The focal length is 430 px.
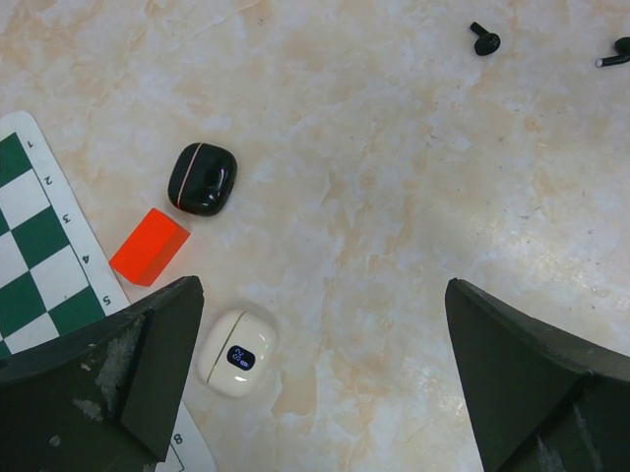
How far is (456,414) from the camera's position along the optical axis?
0.920 feet

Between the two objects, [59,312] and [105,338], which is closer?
[105,338]

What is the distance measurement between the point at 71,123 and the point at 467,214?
0.32 meters

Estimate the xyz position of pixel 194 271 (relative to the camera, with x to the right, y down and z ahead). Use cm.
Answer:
(-8.9, 2.6, 31.4)

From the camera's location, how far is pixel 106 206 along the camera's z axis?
331 millimetres

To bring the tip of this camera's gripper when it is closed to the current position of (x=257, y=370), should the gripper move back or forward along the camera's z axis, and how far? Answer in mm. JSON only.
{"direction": "forward", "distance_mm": 128}

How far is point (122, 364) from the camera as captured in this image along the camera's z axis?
0.10 meters

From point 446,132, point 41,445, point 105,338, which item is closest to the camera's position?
point 41,445

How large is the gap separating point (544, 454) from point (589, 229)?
0.27m

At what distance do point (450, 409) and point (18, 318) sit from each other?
1.044 ft

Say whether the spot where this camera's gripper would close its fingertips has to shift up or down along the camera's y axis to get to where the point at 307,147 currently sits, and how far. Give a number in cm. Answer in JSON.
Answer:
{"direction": "up", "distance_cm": 8.7}

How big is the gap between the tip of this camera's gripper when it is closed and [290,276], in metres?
0.16

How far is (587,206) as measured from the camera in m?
0.30

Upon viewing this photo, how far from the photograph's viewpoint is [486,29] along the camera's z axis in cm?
33.6

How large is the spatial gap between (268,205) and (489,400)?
0.775ft

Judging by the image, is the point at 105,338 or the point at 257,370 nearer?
the point at 105,338

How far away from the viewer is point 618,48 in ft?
1.05

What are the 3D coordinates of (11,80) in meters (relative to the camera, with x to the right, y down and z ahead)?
(-0.259, -0.133, 0.362)

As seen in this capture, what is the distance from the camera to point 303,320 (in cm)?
30.1

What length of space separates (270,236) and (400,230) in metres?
0.10

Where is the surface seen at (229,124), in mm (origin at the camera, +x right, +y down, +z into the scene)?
(-67, -88, 337)

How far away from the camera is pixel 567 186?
1.000 feet

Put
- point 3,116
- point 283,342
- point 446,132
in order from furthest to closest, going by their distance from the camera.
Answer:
point 3,116
point 446,132
point 283,342

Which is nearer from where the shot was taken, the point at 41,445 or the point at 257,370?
the point at 41,445

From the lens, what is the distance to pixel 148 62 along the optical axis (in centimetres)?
35.4

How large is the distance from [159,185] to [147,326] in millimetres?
246

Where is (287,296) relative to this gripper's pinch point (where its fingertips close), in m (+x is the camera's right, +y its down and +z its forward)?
(-0.021, 0.024, 0.156)
